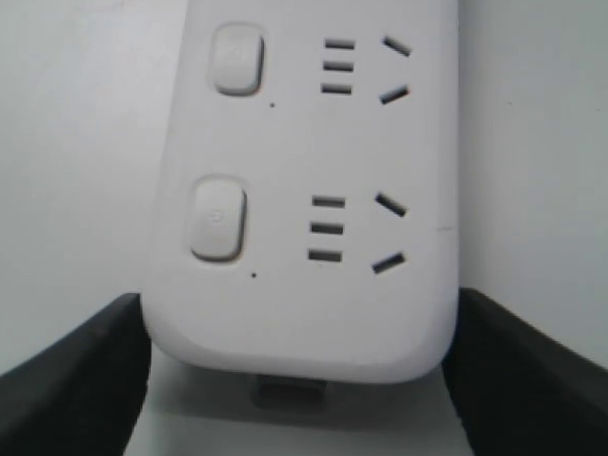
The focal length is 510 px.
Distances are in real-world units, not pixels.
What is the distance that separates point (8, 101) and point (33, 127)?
1.2cm

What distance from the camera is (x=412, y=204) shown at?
0.11 meters

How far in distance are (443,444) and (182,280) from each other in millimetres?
80

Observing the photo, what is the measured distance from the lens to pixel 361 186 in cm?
10.7

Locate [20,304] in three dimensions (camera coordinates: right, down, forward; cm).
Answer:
(-7.7, 2.1, 14.0)

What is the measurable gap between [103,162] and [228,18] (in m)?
0.06

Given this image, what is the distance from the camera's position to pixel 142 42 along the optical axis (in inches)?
6.38

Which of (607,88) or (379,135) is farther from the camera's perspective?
(607,88)

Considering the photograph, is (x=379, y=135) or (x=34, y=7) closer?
(x=379, y=135)

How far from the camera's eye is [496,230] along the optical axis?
0.15m

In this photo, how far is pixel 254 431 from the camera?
0.13 metres

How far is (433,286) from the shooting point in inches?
4.19

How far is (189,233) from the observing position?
10.5 centimetres

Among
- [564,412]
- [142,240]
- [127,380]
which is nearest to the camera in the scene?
[564,412]

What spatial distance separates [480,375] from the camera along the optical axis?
0.335 feet

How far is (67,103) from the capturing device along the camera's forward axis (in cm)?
15.6

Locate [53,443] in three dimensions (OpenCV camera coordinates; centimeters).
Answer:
(-3.6, 3.1, 7.5)

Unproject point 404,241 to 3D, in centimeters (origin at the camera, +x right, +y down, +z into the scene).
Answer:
(2.1, 0.3, 10.6)

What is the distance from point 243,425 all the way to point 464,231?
8.0 centimetres

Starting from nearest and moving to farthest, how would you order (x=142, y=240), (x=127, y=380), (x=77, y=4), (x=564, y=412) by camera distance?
1. (x=564, y=412)
2. (x=127, y=380)
3. (x=142, y=240)
4. (x=77, y=4)

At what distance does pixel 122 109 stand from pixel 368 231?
9.3cm

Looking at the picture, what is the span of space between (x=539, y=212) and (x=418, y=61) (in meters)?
0.06
